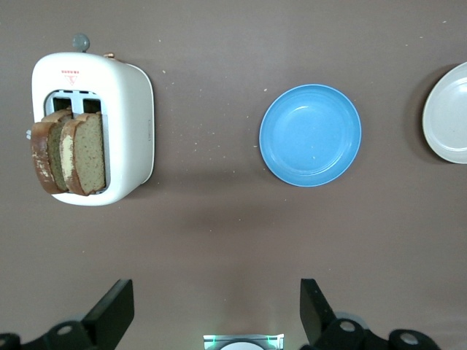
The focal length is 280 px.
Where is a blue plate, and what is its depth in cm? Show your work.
Location: (310, 135)
Edge pixels: (310, 84), (310, 187)
Size in pixels = 187 - 84 = 103 px
True size ≈ 20.0 cm
Distance = focal length × true size / size in pixels = 280 × 20.0 / 103 = 54.4 cm
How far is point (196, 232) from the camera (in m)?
0.620
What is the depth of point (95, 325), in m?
0.113
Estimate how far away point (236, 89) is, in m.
0.544
